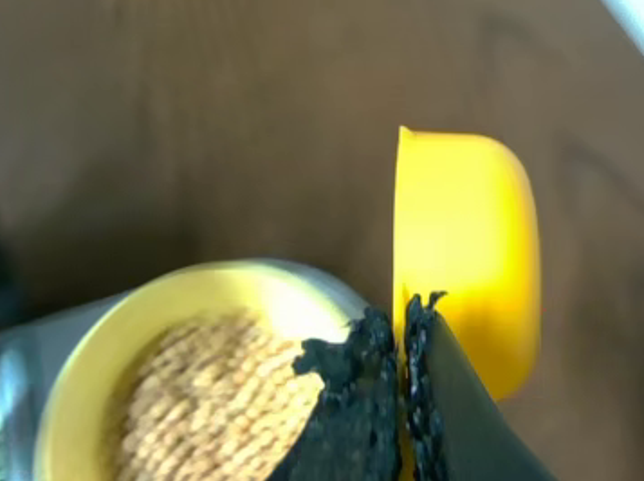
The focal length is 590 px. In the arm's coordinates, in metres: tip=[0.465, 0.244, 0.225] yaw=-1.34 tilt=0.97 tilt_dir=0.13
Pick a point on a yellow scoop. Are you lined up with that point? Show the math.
Yellow scoop: pixel (469, 251)
Going straight down, the gripper lands at: (317, 457)
Error right in the picture ≈ 0.018 m
Error up in the picture ≈ 0.023 m
Picture right, in the arm's axes = (cos(yaw), sin(yaw)) = (cos(-1.34), sin(-1.34)) = (0.229, -0.973)
Picture up, in the arm's axes = (-sin(yaw), cos(yaw)) = (0.973, 0.229)
Move = error right × picture right + error up × picture up = 0.018 × (0.229, -0.973) + 0.023 × (0.973, 0.229) = (0.027, -0.012) m
Goal = tip + move = (0.465, 0.244) + (0.027, -0.012) = (0.492, 0.232) m
Length of the move = √(0.027² + (-0.012)²) = 0.030 m
Lined up (within 0.02 m)? 0.030 ≥ 0.02, so no
